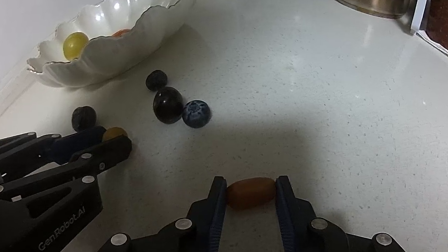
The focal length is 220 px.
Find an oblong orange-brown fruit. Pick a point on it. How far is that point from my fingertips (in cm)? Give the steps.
Where the fingertips would meet: pixel (252, 183), depth ~ 12.9 cm
Oblong orange-brown fruit: pixel (251, 192), depth ~ 11.5 cm
Ahead = object depth - fingertip depth = 11.5 - 12.9 = -1.4 cm
Right of the fingertips ~ -0.1 cm
Down from the fingertips ~ 0.1 cm
Straight-line distance = sqrt(ahead**2 + right**2 + down**2) = sqrt((-1.4)**2 + (-0.1)**2 + 0.1**2) = 1.4 cm
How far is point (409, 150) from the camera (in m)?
0.138
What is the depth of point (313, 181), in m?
0.133
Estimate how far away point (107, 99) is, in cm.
20.5
